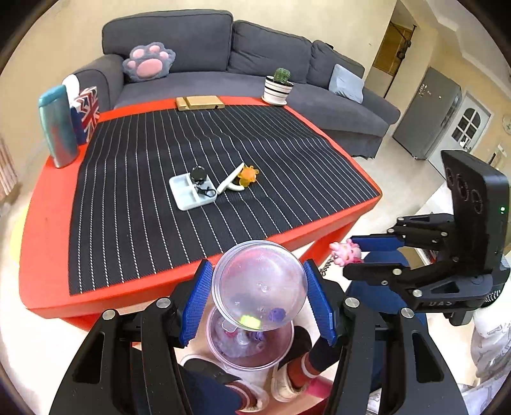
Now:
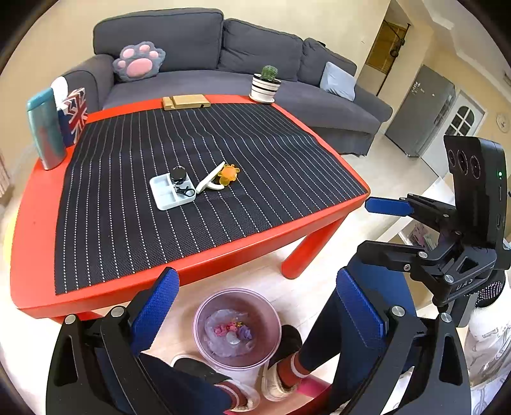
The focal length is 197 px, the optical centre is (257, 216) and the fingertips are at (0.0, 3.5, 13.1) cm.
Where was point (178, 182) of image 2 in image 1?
[199, 182]
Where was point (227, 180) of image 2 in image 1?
[247, 181]
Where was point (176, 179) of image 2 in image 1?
[196, 179]
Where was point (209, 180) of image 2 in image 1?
[229, 181]
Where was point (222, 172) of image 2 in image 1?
[242, 173]
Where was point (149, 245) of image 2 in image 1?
[171, 245]
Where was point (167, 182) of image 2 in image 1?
[186, 182]
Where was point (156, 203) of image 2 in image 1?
[177, 203]
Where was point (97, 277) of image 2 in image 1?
[115, 278]
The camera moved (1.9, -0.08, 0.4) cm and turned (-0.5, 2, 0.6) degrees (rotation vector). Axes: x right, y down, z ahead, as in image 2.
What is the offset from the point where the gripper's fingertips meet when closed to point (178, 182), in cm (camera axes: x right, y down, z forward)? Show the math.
In image 1: (199, 182)
Lens distortion: too large to triangulate
Depth: about 25.1 cm
Right of the camera: about -10.7 cm
Down from the camera: about -4.6 cm
From the fingertips = (right, down, depth) - fingertips = (-10.7, -4.6, 25.1) - (0.0, 3.5, 13.1) = (-10.7, -8.1, 12.0) cm
Between the fingers? no
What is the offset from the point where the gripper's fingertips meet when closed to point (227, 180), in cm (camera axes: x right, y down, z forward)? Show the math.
In image 1: (247, 181)
Lens distortion: small
Corrected for the turn = (247, 181) rotated by (0.5, -2, -0.6) degrees = (240, 179)
Disparity in x = 240 - 227 = 13 px
Pixels from centre = 240 - 257 = -17 px
Depth = (focal length * move right - pixels from centre * move ahead) / disparity = (197 * 1.9 - (-17) * 0.4) / 13 = (374.3 - (-6.8)) / 13 = 381.1 / 13 = 29.3 cm
Right of the camera: about -4.5 cm
Down from the camera: about -5.5 cm
From the fingertips = (right, down, depth) - fingertips = (-4.5, -5.5, 29.3) - (0.0, 3.5, 13.1) = (-4.5, -9.0, 16.2) cm
Between the fingers? no
